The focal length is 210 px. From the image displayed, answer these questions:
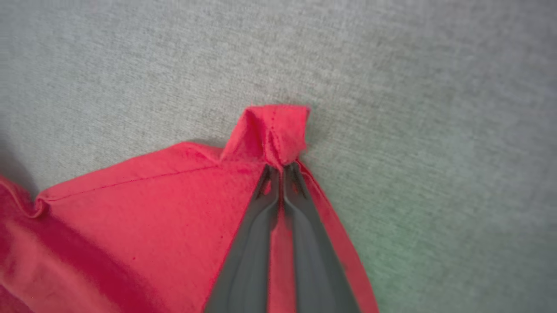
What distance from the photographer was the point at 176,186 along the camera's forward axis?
11.1 cm

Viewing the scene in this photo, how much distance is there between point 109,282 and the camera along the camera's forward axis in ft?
0.42

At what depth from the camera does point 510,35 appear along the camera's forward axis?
2.83 inches

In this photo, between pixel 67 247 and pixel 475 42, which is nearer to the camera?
pixel 475 42

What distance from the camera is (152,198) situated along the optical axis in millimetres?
116

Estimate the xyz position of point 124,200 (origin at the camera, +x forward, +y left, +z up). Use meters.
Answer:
(0.121, 0.089, -0.027)

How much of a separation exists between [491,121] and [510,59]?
0.077ft

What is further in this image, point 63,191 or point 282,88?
point 63,191

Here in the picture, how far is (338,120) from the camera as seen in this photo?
0.09 m

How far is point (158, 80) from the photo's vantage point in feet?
0.35

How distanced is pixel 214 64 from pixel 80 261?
0.15m

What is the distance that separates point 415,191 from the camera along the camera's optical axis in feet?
0.28

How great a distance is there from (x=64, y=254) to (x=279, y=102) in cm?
17.0

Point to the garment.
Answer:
(273,130)

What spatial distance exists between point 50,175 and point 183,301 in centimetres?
12.3

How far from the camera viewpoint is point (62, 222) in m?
0.14

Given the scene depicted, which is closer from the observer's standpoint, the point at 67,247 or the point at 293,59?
the point at 293,59

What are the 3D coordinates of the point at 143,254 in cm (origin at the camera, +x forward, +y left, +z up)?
(12.2, 7.9, -5.9)
